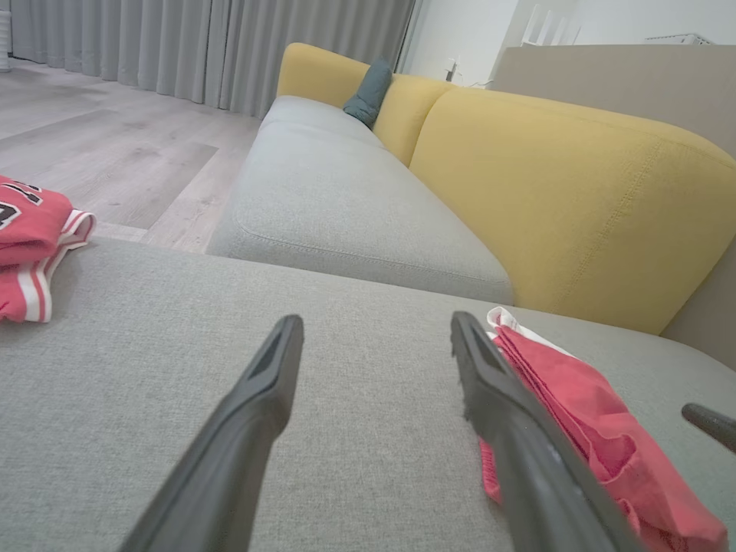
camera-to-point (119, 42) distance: 301.3 centimeters.
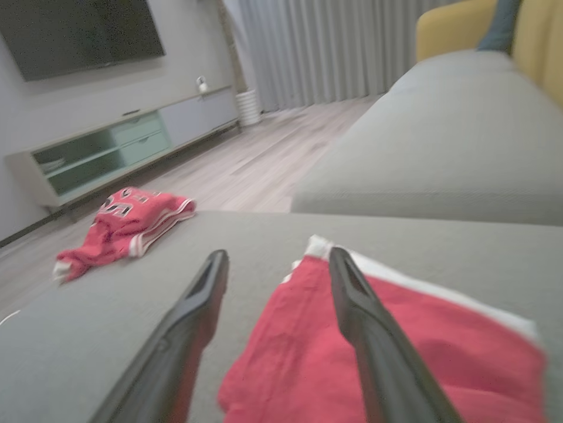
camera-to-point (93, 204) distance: 213.2 centimeters.
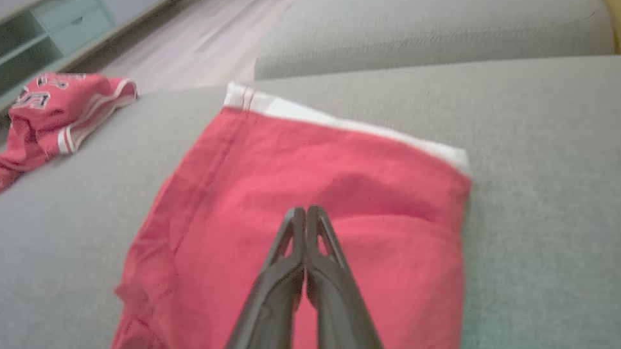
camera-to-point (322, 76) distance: 37.4 centimeters.
